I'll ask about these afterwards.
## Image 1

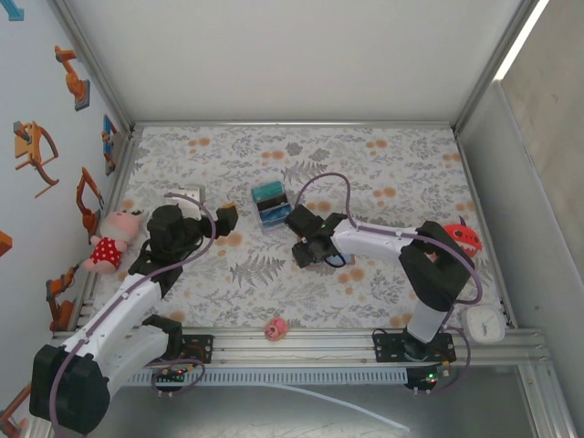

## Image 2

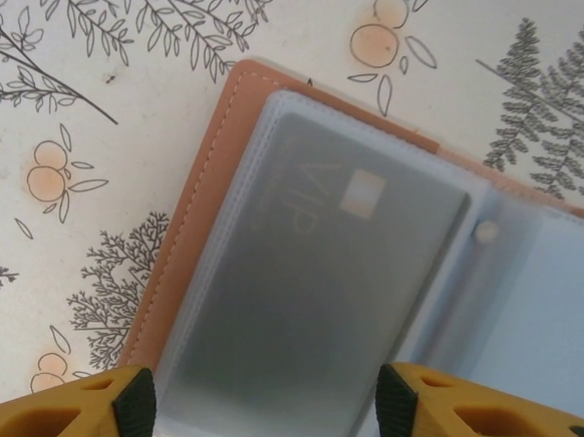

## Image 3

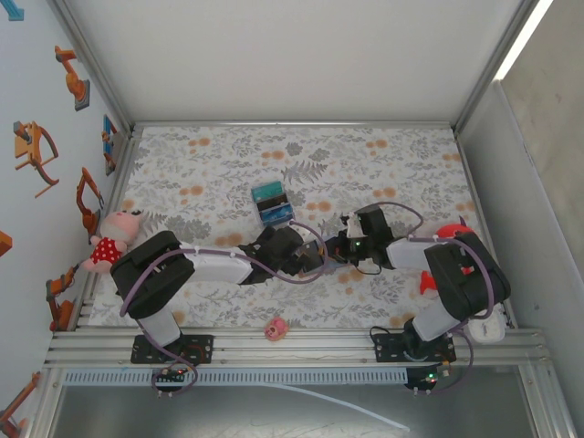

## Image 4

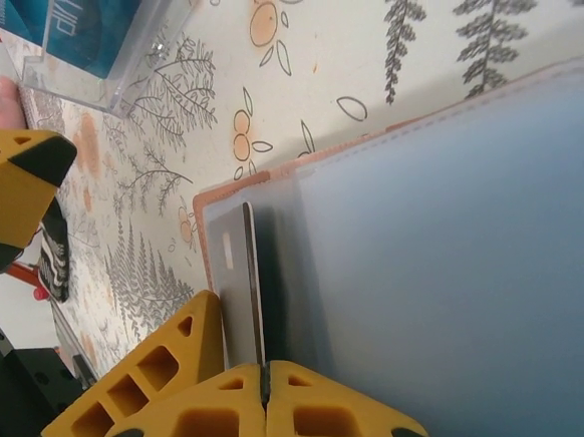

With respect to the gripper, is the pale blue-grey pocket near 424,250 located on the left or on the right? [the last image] Right.
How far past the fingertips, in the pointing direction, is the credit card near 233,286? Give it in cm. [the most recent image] 4.6 centimetres.
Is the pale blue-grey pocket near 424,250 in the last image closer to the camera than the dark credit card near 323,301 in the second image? Yes.
